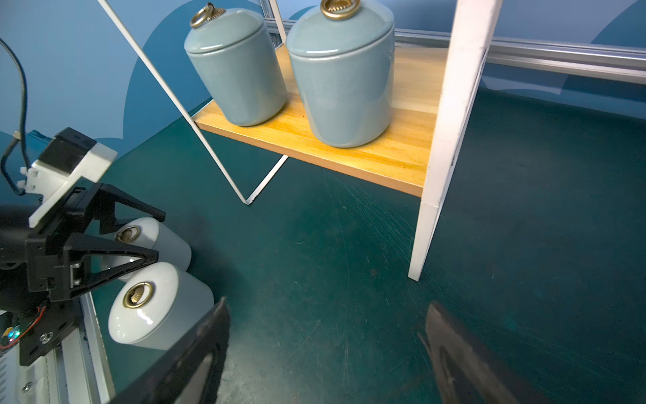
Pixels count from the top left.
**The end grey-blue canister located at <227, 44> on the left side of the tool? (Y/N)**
Y

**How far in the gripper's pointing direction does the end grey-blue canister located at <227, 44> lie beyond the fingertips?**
0.16m

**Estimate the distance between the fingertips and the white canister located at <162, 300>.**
0.23m

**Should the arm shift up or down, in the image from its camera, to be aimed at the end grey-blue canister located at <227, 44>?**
up

